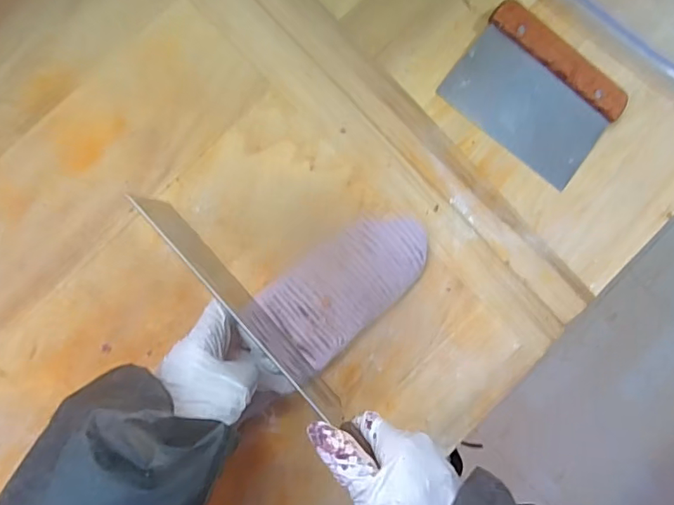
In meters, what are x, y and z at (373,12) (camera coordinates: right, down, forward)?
(0.034, -0.211, 0.445)

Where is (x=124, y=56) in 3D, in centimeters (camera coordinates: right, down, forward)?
(-16.9, -15.8, 42.6)

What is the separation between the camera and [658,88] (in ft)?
1.463

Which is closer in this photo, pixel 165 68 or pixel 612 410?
pixel 165 68

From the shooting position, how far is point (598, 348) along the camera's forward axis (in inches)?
51.44

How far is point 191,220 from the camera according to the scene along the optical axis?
16.83 inches

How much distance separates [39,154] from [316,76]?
229 millimetres

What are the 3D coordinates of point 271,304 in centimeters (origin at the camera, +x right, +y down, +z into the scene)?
(-5.1, 4.2, 41.0)

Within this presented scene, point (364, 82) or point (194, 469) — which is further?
point (364, 82)

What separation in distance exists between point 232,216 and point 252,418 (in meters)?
0.169

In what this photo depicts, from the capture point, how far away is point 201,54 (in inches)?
16.97

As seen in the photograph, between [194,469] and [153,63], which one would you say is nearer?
[194,469]

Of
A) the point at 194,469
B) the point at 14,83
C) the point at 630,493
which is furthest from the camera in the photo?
the point at 630,493

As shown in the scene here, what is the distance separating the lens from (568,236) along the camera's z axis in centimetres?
44.7

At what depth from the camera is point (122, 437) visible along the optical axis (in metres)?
0.287

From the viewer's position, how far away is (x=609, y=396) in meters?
1.291

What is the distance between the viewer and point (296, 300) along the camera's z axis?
411mm

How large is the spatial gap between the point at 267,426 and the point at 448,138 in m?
0.297

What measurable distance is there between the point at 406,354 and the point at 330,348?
7.2cm

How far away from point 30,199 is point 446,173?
341 mm

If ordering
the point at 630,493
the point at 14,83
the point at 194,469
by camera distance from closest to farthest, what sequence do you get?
the point at 194,469 → the point at 14,83 → the point at 630,493

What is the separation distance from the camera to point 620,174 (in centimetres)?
44.9

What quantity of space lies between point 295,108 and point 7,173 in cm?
23.1
